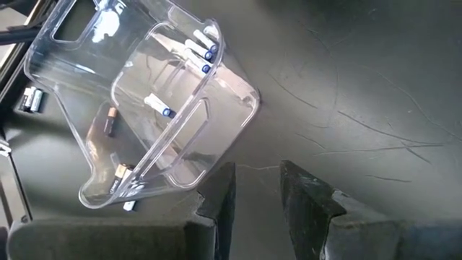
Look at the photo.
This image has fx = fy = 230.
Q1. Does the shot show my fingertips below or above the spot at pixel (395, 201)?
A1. above

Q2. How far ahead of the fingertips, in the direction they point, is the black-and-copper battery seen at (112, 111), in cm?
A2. ~23.6 centimeters

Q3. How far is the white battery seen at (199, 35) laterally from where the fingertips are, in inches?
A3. left 2.2 inches

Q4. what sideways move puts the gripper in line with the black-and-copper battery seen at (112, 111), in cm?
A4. left 18.9 centimeters

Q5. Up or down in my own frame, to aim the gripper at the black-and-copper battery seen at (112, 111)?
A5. down

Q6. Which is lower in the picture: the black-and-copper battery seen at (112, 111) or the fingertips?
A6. the fingertips

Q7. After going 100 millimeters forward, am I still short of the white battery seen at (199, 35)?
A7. yes

